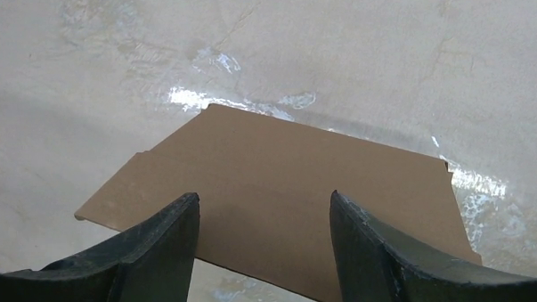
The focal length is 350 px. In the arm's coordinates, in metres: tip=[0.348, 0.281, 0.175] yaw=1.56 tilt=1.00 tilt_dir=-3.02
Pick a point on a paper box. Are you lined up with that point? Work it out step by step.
Paper box: at (264, 174)
Where the gripper would land if lowered vertically: (278, 199)
Gap right in the image ~ -0.011 m
Gap up in the image ~ 0.015 m
Image right, in the arm's axes = (cos(yaw), sin(yaw)) = (cos(1.56), sin(1.56)) = (0.011, 1.000)
Image up, in the arm's axes = (-sin(yaw), cos(yaw)) = (-1.000, 0.011)
Move = gap right * image right + gap up * image up = -0.011 * (0.011, 1.000) + 0.015 * (-1.000, 0.011) = (-0.015, -0.011) m
Goal = tip + move = (0.348, 0.281) + (-0.015, -0.011) = (0.333, 0.270) m
Distance to move = sqrt((-0.015)**2 + (-0.011)**2) = 0.019 m
Lined up (within 0.02 m)? 0.019 < 0.02, so yes
